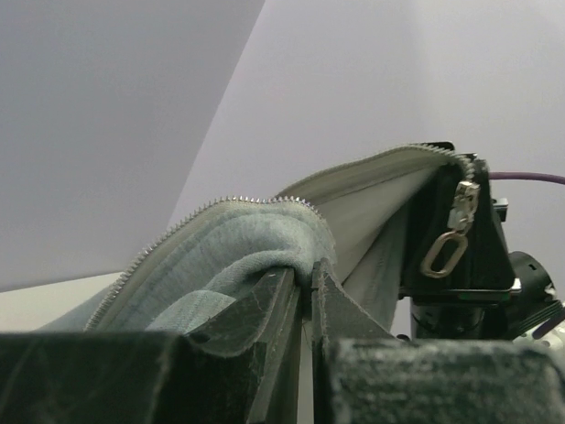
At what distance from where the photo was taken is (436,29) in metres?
0.789

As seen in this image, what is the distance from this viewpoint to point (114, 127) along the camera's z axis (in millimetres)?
724

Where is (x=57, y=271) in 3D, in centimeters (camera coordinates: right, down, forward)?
(-40.8, 10.9, 75.7)

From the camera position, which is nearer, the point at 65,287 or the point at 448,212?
the point at 448,212

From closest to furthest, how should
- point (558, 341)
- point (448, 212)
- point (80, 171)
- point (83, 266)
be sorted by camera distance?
point (448, 212), point (558, 341), point (80, 171), point (83, 266)

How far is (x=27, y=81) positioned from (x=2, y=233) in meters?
0.235

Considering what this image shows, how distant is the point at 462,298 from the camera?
0.220 meters

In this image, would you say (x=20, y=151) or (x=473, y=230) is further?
(x=20, y=151)

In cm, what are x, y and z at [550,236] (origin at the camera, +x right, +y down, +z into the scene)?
(53.3, 4.9, 73.5)

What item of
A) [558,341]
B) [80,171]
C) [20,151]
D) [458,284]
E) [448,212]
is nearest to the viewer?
[448,212]

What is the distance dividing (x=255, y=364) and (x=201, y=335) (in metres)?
0.020

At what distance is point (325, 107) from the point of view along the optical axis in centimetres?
86.5

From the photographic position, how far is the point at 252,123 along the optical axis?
919 mm

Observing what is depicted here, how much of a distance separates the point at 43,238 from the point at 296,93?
561mm

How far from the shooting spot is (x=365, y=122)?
33.01 inches

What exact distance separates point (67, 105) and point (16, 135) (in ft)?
0.273

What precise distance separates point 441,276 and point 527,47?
0.753 m

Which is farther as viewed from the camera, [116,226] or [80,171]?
[116,226]

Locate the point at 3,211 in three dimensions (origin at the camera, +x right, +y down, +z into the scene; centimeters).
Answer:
(-41.0, -0.1, 62.0)

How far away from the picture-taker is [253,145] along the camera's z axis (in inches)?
36.18

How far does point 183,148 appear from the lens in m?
0.909

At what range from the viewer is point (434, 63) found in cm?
79.2
